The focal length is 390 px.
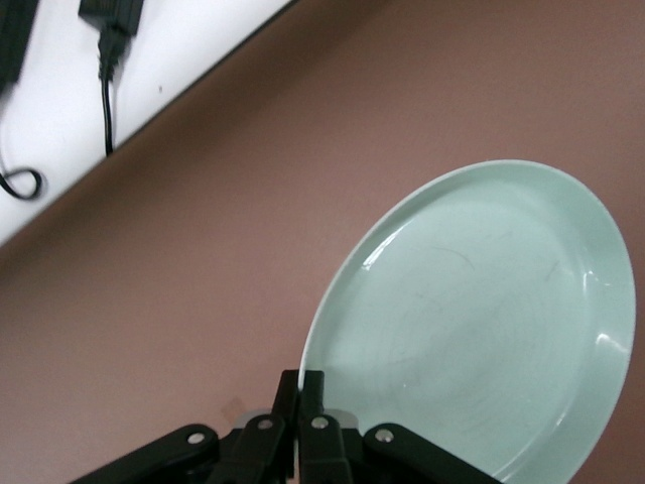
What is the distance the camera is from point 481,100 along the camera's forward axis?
0.316 metres

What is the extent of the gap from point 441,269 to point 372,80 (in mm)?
225

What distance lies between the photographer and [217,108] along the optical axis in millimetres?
364

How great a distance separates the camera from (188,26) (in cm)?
38.0

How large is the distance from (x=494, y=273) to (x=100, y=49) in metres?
0.410

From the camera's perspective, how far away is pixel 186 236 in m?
0.365

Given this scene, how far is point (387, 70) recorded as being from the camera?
1.091 ft

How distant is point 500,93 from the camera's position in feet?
1.027

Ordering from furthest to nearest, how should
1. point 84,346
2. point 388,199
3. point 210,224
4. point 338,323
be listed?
1. point 84,346
2. point 210,224
3. point 388,199
4. point 338,323

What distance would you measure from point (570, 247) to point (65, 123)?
464mm

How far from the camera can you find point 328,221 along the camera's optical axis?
0.339 m

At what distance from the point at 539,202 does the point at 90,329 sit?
0.403m

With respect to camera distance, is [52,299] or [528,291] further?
[52,299]

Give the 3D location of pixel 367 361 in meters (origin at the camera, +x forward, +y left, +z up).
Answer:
(0.164, -0.017, -0.048)

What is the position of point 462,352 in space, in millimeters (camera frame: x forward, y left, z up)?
(181, -63, -49)

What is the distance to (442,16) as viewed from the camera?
325 mm

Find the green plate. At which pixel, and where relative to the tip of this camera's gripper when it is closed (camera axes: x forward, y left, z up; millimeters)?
(484, 323), offset (19, -85, 26)

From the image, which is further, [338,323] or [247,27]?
[247,27]
